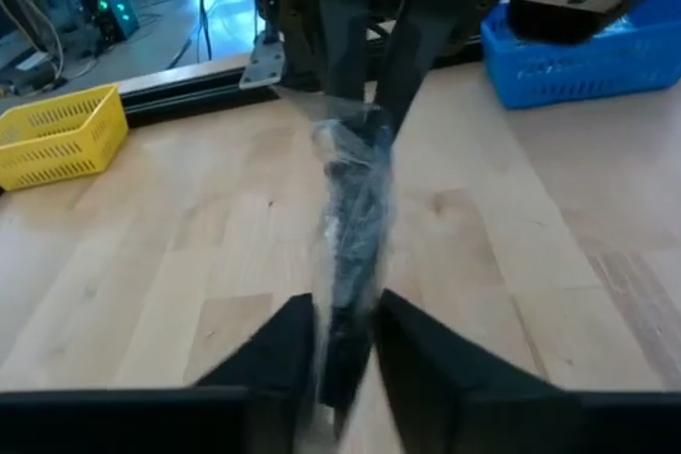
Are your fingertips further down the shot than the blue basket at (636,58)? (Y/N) Y.
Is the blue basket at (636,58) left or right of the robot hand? right
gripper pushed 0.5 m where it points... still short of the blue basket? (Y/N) N.
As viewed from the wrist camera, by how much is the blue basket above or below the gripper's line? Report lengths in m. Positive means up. 0.074
